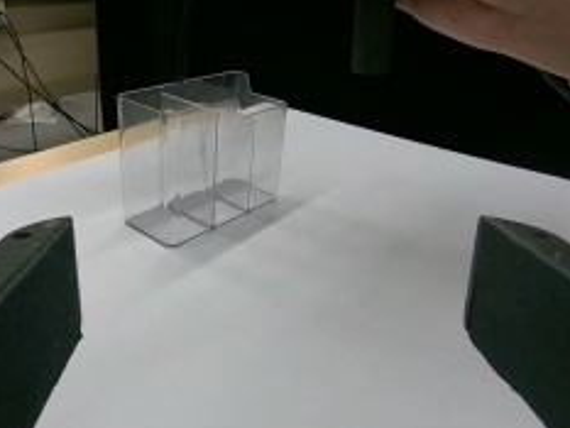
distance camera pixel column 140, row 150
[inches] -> Approximately 14.4 inches.
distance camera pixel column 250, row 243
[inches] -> Approximately 15.8 inches.
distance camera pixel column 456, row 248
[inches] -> Approximately 16.9 inches.
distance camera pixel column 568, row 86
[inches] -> Approximately 12.8 inches.
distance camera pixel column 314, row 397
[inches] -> Approximately 10.7 inches.
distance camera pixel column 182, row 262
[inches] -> Approximately 14.4 inches.
